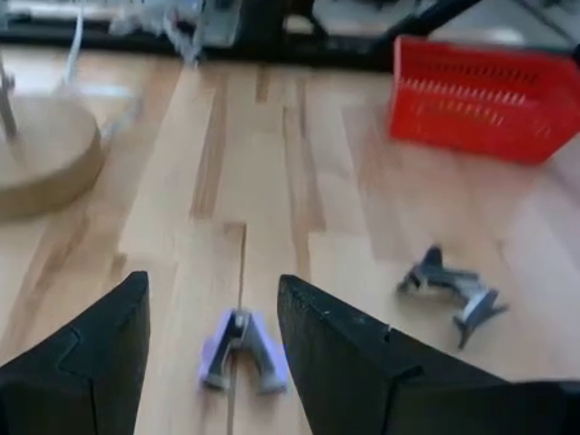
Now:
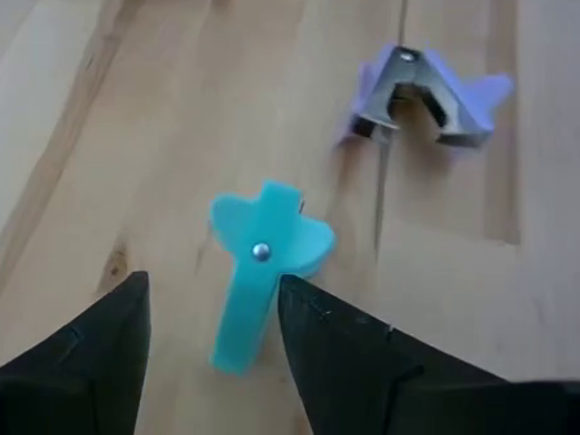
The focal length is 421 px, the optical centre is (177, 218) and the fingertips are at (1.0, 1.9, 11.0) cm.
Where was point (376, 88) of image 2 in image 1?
[216, 353]
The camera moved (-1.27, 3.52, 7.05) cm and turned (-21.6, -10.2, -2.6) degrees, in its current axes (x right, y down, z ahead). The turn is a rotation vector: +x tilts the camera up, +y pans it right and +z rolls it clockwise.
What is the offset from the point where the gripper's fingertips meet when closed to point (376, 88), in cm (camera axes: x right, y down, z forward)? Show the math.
In image 1: (216, 353)
Lens distortion: small
Without the rotation = (216, 353) rotated by (21.6, 10.2, 2.6) degrees = (288, 194)
Parallax in y = 194 - 88 = 106 px
Pixels from centre = 194 - 218 = -24 px
Depth = (focal length * move down - pixels from centre * move ahead) / parallax = (421 * 3.52 - (-24) * 7.05) / 106 = (1481.92 - (-169.2)) / 106 = 1651.12 / 106 = 15.6 cm
Right of the camera ~ 7.5 cm
Down from the camera ~ -4.9 cm
Offset = (right, down, depth) - fingertips = (7.5, -4.9, 15.6) - (1.0, 1.9, 11.0) = (6.5, -6.8, 4.6) cm
Between the fingers? no
